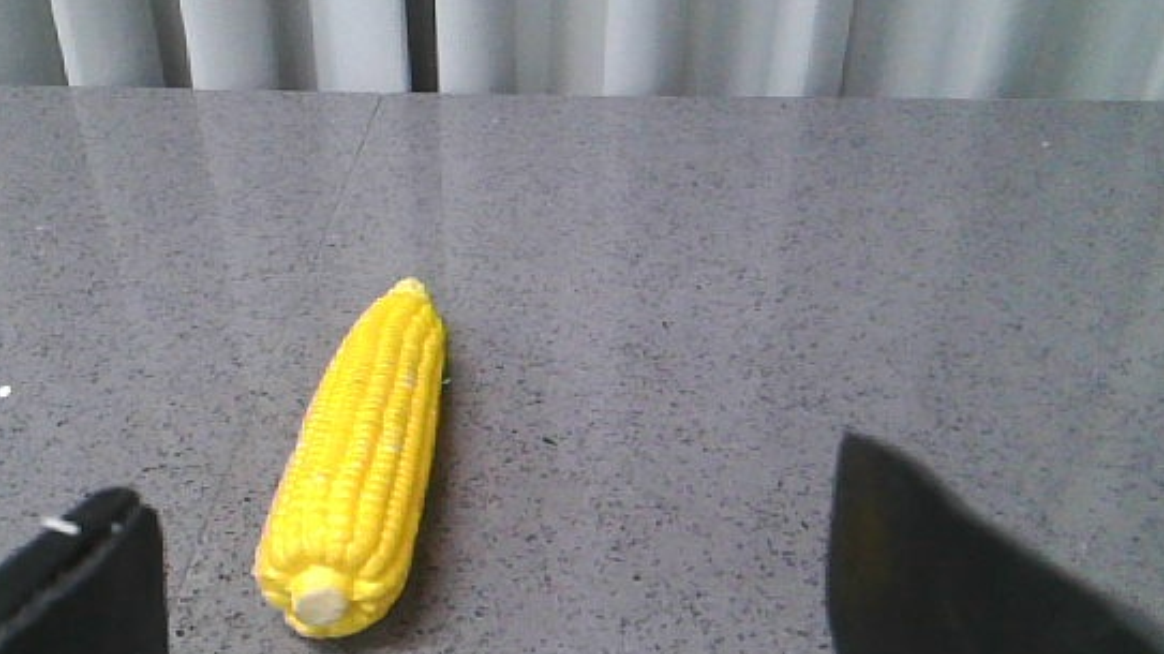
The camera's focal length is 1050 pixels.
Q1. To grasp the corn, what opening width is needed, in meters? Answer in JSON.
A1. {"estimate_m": 0.045}

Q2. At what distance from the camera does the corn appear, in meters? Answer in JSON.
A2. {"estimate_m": 0.314}

